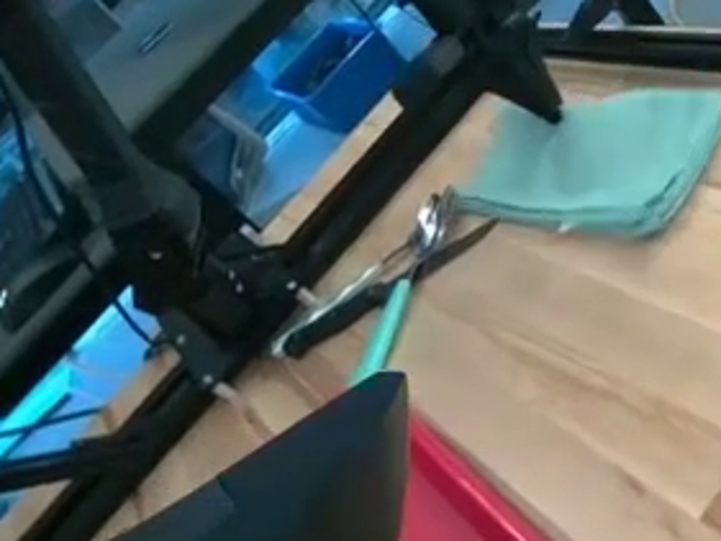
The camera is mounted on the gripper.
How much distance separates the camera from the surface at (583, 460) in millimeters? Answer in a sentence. Seen from the camera, the surface at (583, 460) lies at a depth of 440mm.
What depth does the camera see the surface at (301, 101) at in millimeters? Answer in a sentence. The surface at (301, 101) appears at a camera distance of 3467mm.
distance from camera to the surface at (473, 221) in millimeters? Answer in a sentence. The scene depth at the surface at (473, 221) is 669mm.
